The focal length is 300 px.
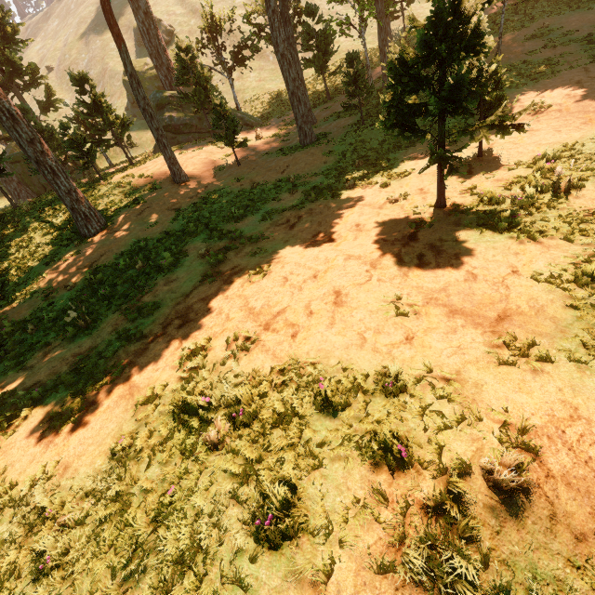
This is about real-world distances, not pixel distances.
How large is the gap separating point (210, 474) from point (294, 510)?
143 cm

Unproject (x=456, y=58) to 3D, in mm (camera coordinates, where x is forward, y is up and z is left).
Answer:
(6570, 5287, -3521)

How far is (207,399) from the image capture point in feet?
15.9

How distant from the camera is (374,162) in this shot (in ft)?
49.3

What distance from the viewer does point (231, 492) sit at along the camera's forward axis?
383 centimetres

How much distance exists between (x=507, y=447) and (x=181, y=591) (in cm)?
399

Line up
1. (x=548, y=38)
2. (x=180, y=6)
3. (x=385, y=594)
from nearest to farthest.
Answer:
(x=385, y=594), (x=548, y=38), (x=180, y=6)

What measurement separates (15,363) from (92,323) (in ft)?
8.35

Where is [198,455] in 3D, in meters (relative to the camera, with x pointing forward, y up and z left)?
(4.41, -2.34, 1.47)

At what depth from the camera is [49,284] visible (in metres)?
12.3

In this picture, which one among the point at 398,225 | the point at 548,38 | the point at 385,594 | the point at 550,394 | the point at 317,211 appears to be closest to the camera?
the point at 385,594

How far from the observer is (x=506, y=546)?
10.4 ft

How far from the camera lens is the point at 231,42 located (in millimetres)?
38156

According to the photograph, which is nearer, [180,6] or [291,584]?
[291,584]

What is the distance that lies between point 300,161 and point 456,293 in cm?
1393

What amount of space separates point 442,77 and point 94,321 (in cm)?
1195

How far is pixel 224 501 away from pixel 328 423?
5.41 feet

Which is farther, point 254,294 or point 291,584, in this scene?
point 254,294

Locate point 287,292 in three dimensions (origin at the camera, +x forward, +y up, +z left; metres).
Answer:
(7.22, 0.12, 0.24)

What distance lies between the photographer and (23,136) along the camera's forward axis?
12102mm

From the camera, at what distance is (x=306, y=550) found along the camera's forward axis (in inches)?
124

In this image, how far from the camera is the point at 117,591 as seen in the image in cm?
340

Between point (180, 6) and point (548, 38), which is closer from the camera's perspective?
point (548, 38)
